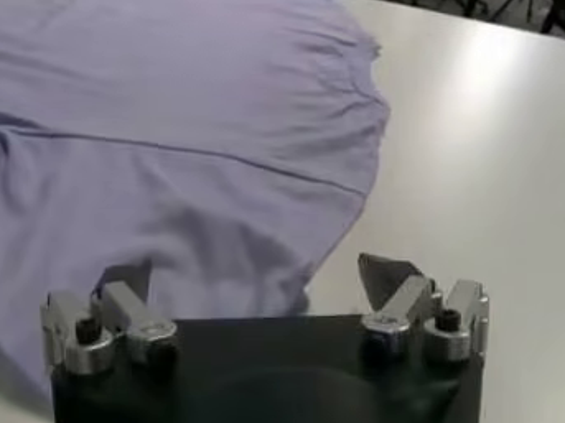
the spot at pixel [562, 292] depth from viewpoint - 279 mm.
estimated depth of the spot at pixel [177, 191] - 274 mm.
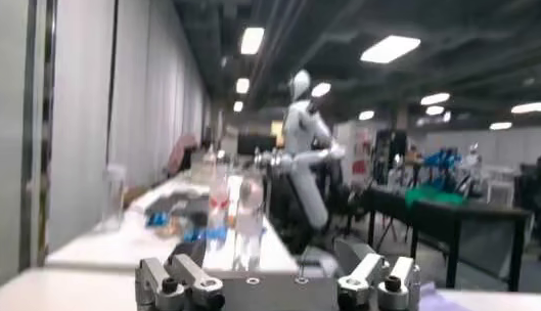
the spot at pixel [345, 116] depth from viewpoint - 5062 mm.
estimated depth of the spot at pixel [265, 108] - 4816 mm.
